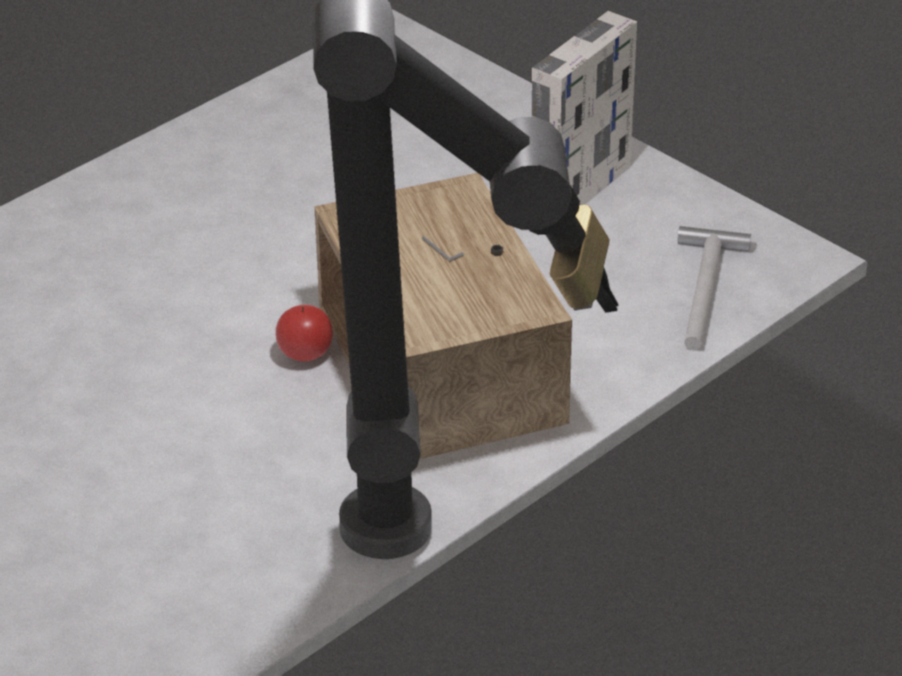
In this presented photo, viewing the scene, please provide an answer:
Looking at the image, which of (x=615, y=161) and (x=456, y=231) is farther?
(x=615, y=161)

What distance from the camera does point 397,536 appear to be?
323.6 cm

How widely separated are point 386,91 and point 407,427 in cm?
50.6

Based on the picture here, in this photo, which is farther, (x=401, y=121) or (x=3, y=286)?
(x=401, y=121)

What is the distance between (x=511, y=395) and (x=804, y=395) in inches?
58.39

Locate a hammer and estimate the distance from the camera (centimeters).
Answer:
[706, 272], 369.8 centimeters

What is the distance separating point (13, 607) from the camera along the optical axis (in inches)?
125.43

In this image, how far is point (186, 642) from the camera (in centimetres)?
313.5

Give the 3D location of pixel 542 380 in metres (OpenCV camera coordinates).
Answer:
(0.125, 0.059, 3.399)

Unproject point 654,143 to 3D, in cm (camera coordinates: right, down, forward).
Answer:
(44.8, -42.9, 543.5)

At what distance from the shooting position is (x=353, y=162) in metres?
2.887

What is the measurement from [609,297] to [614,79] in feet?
2.694

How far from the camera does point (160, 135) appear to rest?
4.041 meters

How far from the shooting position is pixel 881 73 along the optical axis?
18.544ft

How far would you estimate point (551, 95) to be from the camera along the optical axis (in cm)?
369.5

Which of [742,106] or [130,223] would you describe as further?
[742,106]

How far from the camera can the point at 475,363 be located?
3.338m

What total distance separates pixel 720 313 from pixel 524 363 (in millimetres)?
423
